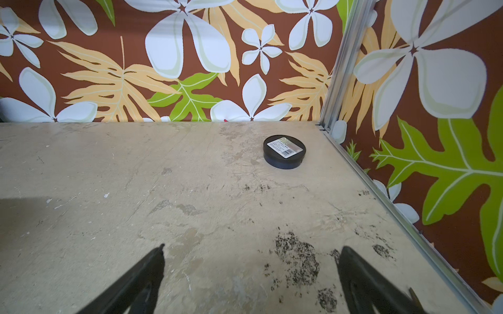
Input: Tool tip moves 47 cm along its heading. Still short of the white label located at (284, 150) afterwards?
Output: No.
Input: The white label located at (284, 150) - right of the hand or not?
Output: Yes.
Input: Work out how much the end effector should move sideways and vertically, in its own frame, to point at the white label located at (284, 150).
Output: 6.2 cm to the right, 5.2 cm down.
